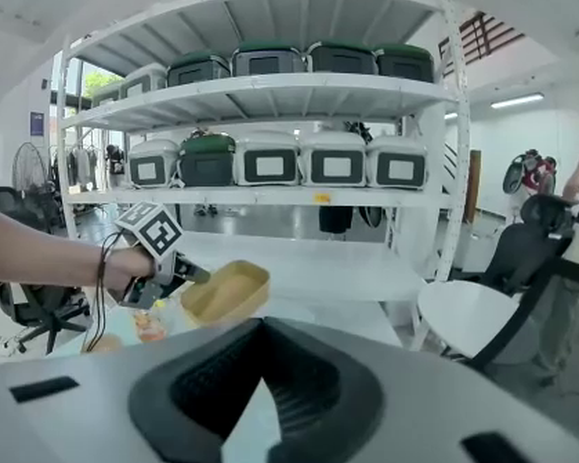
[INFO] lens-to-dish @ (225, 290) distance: 42 centimetres.
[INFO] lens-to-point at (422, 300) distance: 71 centimetres.
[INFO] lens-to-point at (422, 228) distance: 122 centimetres.
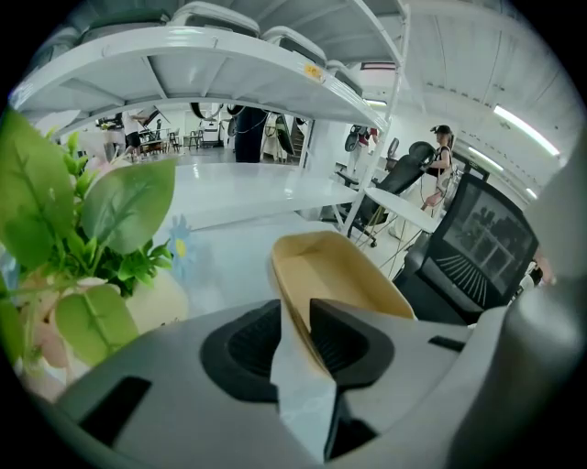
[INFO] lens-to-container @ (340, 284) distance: 17 centimetres.
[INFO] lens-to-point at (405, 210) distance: 55 centimetres.
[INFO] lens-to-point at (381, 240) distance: 169 centimetres.
